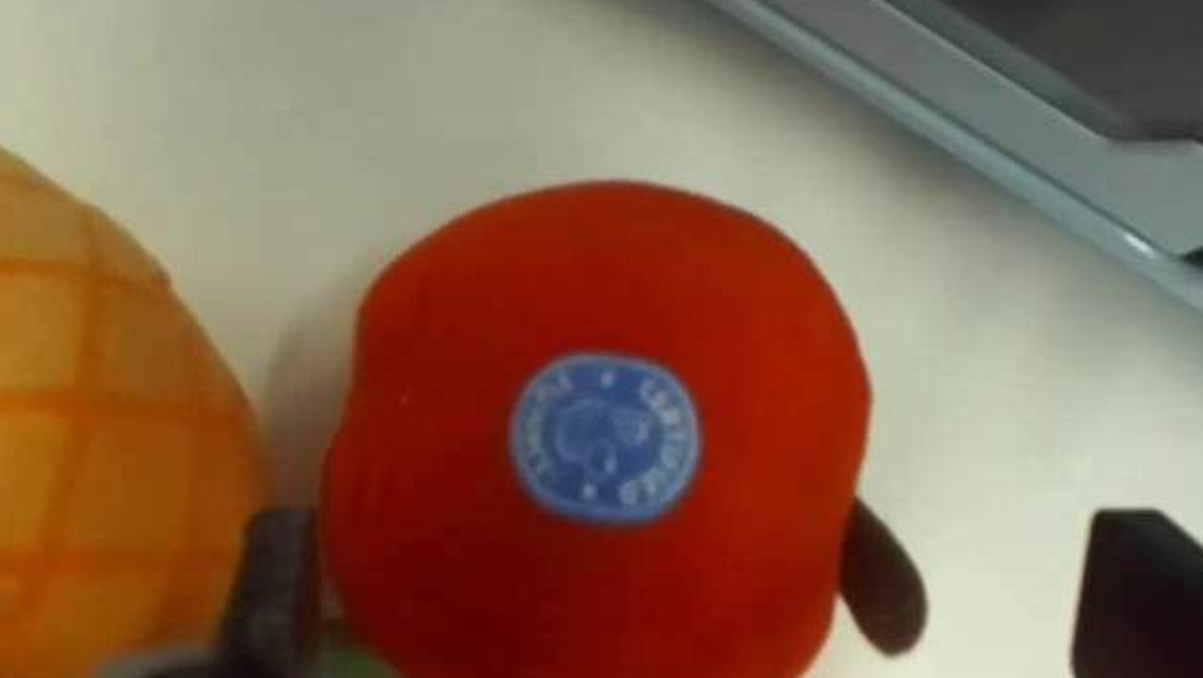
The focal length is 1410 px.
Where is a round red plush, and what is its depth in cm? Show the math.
Position in the image: (607, 634)
Endpoints: (344, 419), (847, 513)
Apparent size = sqrt((847 - 344)^2 + (513 - 419)^2) = 512 px
True size: about 6.5 cm
Depth = focal length * true size / apparent size = 1410 * 6.5 / 512 = 17.9 cm
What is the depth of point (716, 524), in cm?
17.0
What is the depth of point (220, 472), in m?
0.193
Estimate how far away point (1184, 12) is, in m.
0.173
